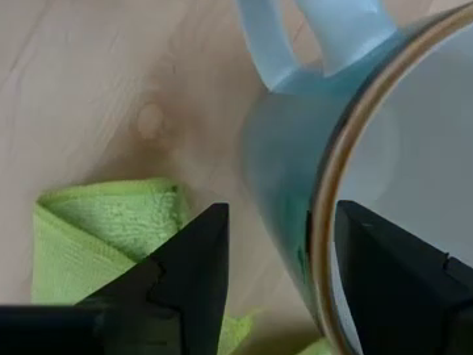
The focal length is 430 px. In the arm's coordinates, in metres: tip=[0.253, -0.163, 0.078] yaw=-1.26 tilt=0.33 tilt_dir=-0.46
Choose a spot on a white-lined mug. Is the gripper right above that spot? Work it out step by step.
White-lined mug: pixel (467, 180)
Spot straight below the gripper: (212, 168)
Offset right in the picture ≈ 0.075 m
Offset up in the picture ≈ 0.003 m
Picture right, in the arm's axes = (cos(yaw), sin(yaw)) = (cos(-1.26), sin(-1.26)) = (0.306, -0.952)
Picture up, in the arm's axes = (-sin(yaw), cos(yaw)) = (0.952, 0.306)
Move = offset right × picture right + offset up × picture up = 0.075 × (0.306, -0.952) + 0.003 × (0.952, 0.306) = (0.026, -0.070) m
New position = tip + move = (0.253, -0.163) + (0.026, -0.070) = (0.279, -0.233) m
Distance to move = √(0.026² + (-0.070)²) = 0.075 m
Lined up (within 0.02 m)? 0.075 ≥ 0.02, so no
